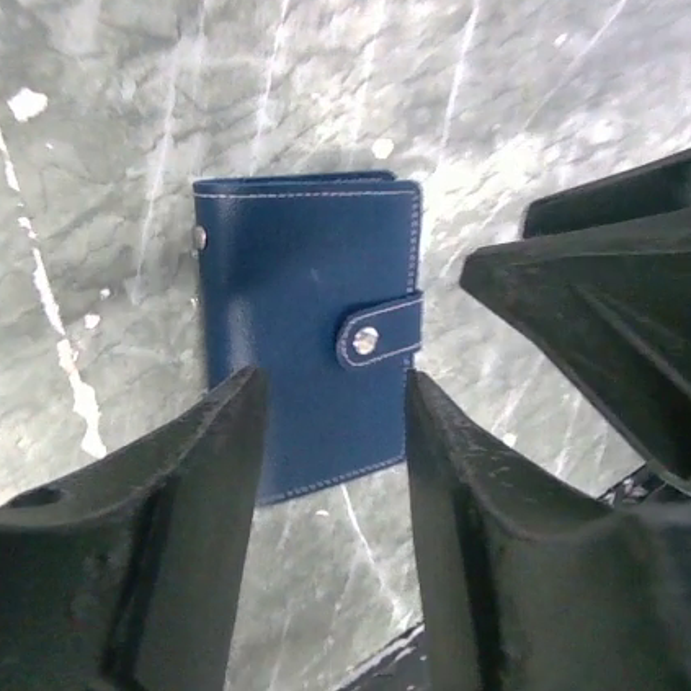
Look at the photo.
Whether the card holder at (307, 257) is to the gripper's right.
no
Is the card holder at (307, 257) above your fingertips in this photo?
yes
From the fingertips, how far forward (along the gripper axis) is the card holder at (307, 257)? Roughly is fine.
6cm
